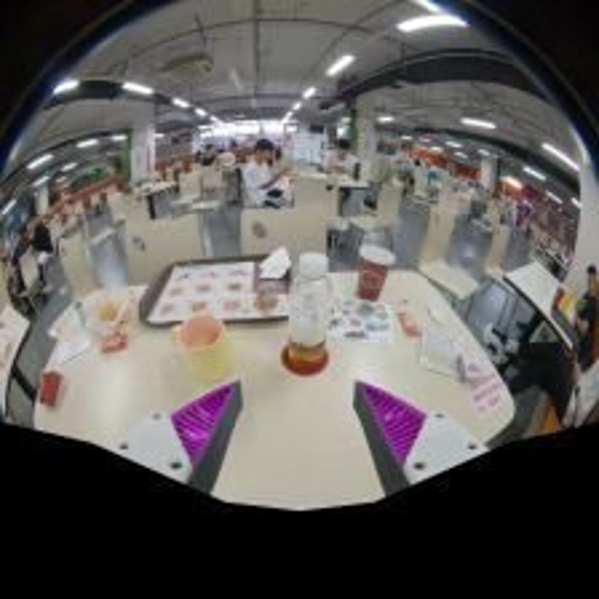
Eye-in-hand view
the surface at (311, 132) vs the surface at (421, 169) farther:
the surface at (311, 132)
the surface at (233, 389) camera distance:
0.13m
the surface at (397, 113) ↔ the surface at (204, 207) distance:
7.01m
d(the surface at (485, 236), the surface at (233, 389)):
6.08m
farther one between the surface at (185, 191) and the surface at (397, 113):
the surface at (397, 113)
